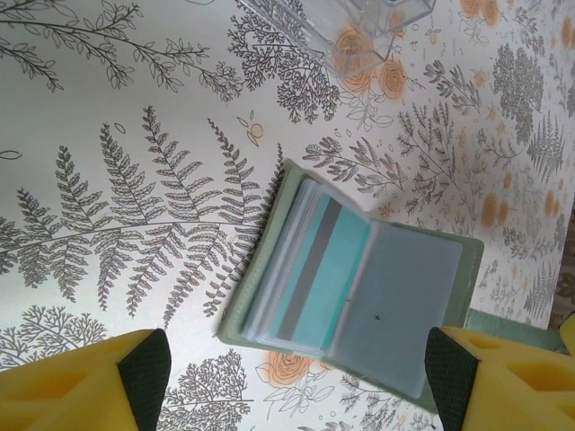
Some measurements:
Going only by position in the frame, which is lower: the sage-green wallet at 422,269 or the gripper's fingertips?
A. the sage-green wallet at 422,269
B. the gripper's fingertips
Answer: B
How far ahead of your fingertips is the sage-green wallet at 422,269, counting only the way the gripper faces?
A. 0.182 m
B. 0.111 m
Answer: B
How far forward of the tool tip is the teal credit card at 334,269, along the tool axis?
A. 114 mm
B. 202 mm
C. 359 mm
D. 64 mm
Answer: A
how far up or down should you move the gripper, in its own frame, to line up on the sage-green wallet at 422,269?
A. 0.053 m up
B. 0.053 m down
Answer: B
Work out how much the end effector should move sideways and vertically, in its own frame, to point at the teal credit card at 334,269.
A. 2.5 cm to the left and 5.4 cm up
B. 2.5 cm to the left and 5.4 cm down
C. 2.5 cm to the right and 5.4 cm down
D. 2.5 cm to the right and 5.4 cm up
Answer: C
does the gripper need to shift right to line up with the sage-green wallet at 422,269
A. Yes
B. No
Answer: A
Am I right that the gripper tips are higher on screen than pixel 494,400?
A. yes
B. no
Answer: A
